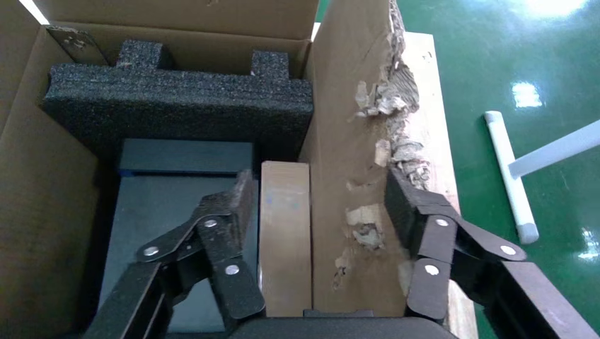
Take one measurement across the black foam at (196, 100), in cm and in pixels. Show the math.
True span ≈ 26.5 cm
Opposite edges: (43, 102), (311, 100)
Span in the image = √((311 - 43)² + (102 - 100)²) = 268 px
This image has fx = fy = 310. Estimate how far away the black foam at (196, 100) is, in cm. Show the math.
Distance from the camera = focal length · true span / span in the image = 310 · 26.5 / 268 = 30.7 cm
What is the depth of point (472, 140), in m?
1.407
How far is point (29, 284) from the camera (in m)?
0.291
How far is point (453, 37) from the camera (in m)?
1.553
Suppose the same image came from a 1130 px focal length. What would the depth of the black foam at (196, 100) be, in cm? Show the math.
Distance from the camera = focal length · true span / span in the image = 1130 · 26.5 / 268 = 111.7 cm
